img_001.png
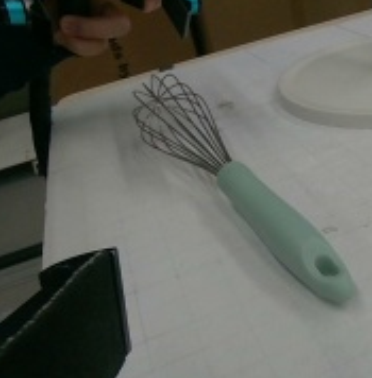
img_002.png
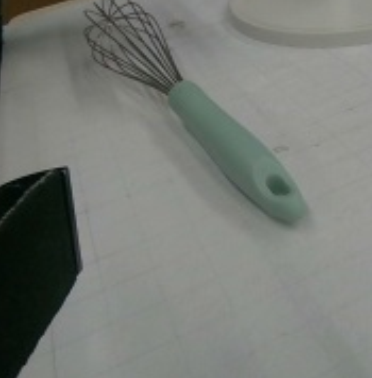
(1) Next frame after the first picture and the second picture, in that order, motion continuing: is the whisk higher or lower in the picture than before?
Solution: higher
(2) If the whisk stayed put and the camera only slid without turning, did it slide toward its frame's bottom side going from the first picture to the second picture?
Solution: yes
